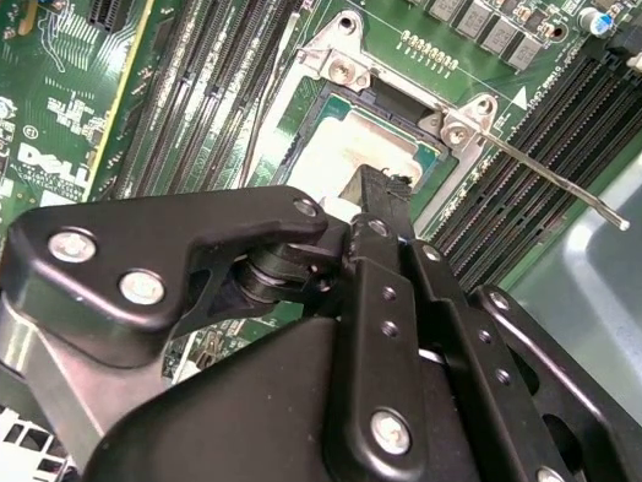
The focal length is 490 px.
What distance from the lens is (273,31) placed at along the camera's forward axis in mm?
155

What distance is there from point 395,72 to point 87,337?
130mm

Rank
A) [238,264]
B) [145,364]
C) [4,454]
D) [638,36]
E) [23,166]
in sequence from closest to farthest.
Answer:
[145,364] → [238,264] → [638,36] → [23,166] → [4,454]

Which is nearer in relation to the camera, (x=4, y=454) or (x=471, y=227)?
(x=471, y=227)

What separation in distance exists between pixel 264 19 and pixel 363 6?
0.03 m

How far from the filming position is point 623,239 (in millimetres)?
176

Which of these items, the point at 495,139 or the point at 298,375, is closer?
the point at 298,375

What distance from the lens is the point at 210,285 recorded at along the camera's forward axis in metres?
0.10

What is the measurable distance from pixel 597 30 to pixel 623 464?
0.410 feet

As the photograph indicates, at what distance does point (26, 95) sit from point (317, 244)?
0.12 metres

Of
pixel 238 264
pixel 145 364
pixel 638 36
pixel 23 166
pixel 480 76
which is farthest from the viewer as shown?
pixel 23 166

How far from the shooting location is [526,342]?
0.354 feet

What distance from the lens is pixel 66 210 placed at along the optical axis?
7.7cm

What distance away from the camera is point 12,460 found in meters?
0.25

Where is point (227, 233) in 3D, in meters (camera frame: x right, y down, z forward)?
(-0.018, -0.001, 0.093)

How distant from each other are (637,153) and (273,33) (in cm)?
14.2

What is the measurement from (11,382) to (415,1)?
138 millimetres

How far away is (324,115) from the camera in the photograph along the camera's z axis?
0.17 m

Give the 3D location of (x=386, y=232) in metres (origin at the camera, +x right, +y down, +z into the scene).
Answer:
(0.018, -0.002, 0.131)

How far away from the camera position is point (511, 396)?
81 millimetres

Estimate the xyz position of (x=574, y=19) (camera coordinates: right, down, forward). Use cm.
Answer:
(8.2, -7.2, 15.0)

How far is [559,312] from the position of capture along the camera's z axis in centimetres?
18.5

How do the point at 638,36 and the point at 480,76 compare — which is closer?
the point at 638,36
